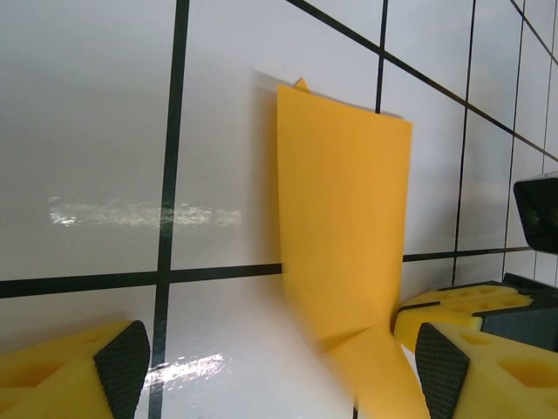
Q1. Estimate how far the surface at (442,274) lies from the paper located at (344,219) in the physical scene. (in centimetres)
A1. 10.8

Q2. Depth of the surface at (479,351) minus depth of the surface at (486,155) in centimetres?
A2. -18.5

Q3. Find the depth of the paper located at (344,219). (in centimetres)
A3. 15.1

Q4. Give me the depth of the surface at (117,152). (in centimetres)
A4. 9.1

